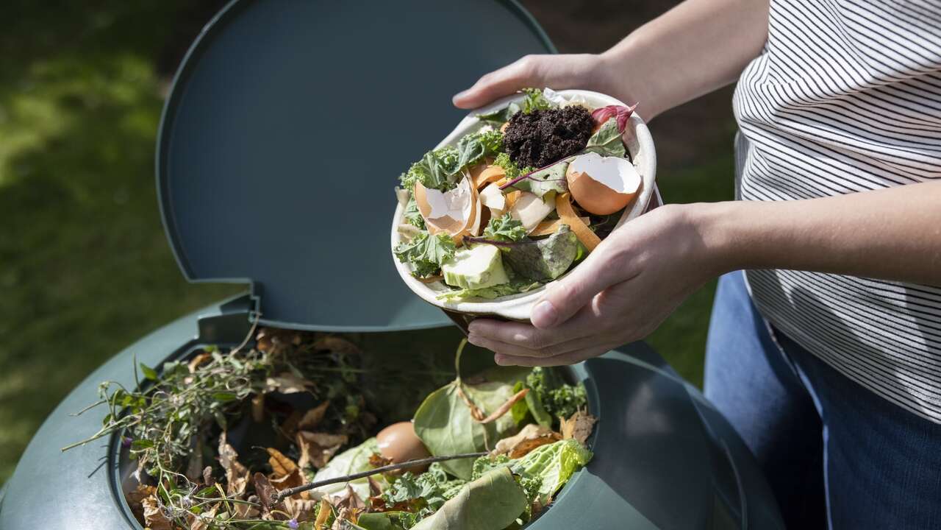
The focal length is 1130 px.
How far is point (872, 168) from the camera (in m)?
0.77
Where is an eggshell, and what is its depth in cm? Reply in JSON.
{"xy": [602, 182], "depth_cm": 77.0}
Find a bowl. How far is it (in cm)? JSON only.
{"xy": [528, 299], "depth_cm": 76.8}
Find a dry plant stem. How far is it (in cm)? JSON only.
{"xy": [373, 472], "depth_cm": 84.3}
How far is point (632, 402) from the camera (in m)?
0.89
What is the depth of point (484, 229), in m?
0.80
